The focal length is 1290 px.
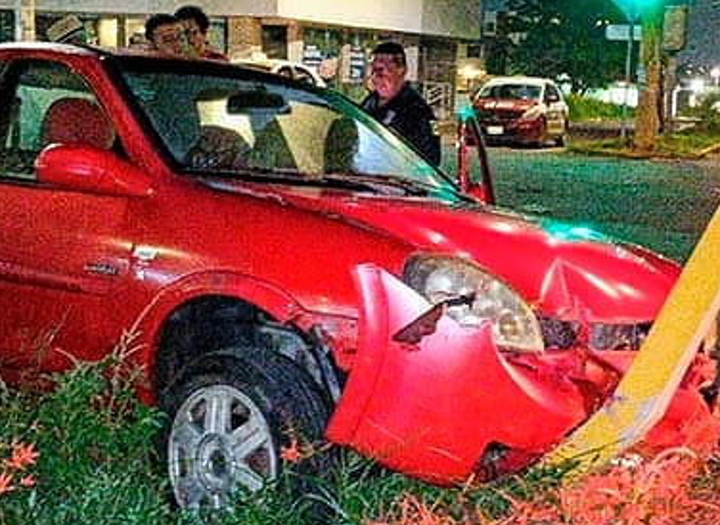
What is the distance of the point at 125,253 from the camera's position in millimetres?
4580

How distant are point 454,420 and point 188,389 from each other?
94 cm

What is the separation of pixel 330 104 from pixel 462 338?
2443 mm

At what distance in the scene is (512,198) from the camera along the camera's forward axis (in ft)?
56.3

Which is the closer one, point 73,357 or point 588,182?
point 73,357

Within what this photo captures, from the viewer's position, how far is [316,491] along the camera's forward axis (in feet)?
12.6

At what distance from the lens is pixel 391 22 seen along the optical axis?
42.6 meters

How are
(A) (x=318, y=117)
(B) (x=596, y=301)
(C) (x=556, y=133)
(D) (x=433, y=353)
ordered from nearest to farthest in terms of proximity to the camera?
(D) (x=433, y=353) < (B) (x=596, y=301) < (A) (x=318, y=117) < (C) (x=556, y=133)

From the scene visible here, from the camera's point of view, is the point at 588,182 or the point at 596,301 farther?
the point at 588,182

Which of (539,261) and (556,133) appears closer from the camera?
(539,261)

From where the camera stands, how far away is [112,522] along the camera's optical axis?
12.3ft

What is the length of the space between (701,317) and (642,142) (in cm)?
2565

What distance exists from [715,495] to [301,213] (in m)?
1.61

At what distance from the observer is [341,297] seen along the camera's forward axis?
157 inches

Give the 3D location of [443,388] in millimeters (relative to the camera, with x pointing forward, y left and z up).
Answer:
(3743, -241, -359)

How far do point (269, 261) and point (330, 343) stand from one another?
1.17ft

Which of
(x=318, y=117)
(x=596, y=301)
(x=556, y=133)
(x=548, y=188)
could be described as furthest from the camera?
(x=556, y=133)

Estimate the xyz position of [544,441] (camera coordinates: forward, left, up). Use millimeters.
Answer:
(3920, -559, -538)

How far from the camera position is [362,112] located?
6.21 metres

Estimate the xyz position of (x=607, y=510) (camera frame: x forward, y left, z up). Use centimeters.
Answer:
(366, -70, -70)

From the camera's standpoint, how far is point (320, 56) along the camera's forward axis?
37.2 m

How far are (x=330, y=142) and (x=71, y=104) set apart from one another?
120cm

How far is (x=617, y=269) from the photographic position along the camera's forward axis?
4.64 metres
